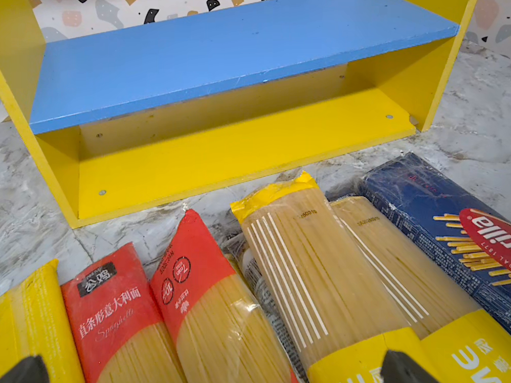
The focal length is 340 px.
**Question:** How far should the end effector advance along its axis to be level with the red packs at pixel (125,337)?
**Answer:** 14.9 cm

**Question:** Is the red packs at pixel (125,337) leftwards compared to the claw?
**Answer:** Yes

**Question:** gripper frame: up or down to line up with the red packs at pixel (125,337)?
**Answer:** Down

